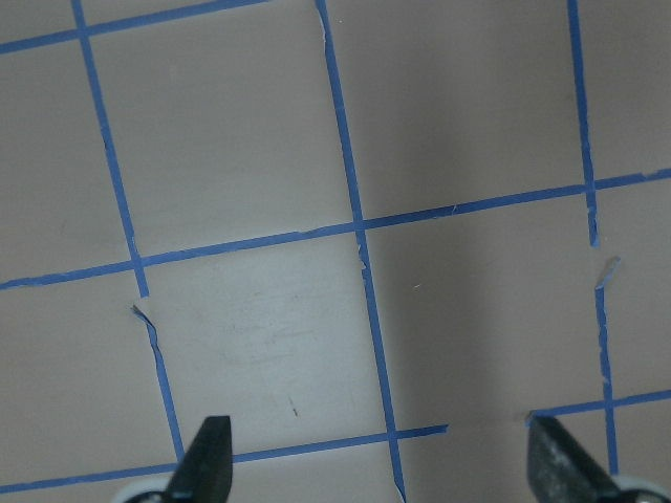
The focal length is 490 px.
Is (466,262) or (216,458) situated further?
(466,262)

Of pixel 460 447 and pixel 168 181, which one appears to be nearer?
pixel 168 181

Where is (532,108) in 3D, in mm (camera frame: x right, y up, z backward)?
(196, 147, -492)

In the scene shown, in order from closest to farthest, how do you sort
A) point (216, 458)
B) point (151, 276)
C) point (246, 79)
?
1. point (216, 458)
2. point (246, 79)
3. point (151, 276)

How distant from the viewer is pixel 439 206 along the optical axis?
0.508 m

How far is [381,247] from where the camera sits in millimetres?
515

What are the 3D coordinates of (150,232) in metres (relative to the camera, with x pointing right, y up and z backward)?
(-0.199, 0.023, -0.516)

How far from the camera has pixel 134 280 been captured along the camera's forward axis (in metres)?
0.524

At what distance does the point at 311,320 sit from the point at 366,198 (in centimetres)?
14.4

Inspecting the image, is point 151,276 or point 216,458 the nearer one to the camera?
point 216,458

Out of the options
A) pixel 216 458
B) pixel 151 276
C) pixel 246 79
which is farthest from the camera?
pixel 151 276

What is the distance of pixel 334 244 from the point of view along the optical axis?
51.5cm

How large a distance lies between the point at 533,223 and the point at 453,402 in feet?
0.701

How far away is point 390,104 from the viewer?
0.493 m

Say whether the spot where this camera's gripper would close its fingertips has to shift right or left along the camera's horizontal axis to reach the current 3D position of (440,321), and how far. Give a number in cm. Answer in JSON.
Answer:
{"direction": "right", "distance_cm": 9.9}

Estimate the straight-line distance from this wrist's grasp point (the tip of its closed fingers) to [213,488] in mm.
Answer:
57

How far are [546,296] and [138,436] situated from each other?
47.9 cm

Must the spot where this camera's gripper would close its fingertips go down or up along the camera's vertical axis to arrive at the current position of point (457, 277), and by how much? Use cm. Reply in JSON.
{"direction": "up", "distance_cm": 3.2}

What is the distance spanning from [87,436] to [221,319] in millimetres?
210

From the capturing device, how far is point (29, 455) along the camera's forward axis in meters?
0.556

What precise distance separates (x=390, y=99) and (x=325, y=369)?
295 mm

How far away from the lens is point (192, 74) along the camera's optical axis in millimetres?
491

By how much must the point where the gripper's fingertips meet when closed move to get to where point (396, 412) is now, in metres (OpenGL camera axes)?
(0.053, -0.120, -0.383)

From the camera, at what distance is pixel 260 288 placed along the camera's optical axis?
1.717ft

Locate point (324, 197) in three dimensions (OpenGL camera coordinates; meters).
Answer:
(-0.014, 0.058, -0.507)

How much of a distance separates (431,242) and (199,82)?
11.38 inches

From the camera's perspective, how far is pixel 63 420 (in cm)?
54.9
